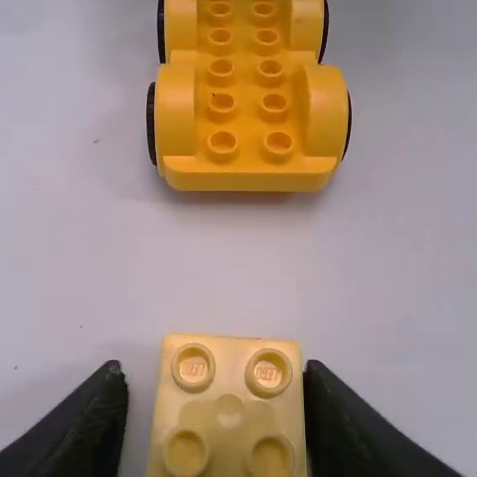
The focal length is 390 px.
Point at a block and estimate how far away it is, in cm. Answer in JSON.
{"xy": [228, 417], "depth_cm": 7.9}
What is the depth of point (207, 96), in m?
0.121
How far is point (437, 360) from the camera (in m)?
0.106
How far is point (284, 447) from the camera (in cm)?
7.6
